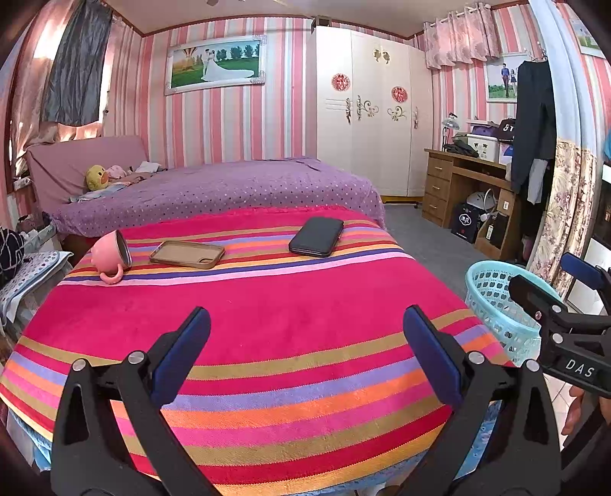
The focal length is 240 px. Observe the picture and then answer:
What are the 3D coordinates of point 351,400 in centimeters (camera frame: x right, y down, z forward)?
(4.0, 13.8, 17.1)

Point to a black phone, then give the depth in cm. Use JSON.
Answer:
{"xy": [316, 235], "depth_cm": 46.0}

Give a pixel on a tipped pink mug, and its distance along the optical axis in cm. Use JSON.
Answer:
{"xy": [111, 256], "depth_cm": 31.2}

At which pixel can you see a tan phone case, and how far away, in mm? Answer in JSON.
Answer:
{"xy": [186, 254], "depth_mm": 407}

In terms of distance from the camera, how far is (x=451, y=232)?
1.91 m

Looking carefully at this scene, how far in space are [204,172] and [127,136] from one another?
1478 millimetres

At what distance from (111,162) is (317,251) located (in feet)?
8.19

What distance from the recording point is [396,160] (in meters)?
2.57

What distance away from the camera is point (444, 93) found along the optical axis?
2.12m

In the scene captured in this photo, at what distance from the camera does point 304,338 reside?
0.24 meters

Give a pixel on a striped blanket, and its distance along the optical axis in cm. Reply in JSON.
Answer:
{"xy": [267, 321], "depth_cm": 26.7}

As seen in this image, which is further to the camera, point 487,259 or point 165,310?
point 487,259

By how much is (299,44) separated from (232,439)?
3.49m

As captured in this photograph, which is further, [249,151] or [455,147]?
[249,151]

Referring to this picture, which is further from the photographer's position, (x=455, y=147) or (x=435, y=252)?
(x=455, y=147)

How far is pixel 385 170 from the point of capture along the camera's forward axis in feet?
8.53

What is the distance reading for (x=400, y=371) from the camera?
0.643 feet

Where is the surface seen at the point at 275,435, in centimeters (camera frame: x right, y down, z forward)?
(-2.4, 15.3, 14.0)

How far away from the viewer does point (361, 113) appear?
228.0 cm

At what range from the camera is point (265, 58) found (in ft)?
7.53

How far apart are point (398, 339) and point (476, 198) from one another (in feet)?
7.08
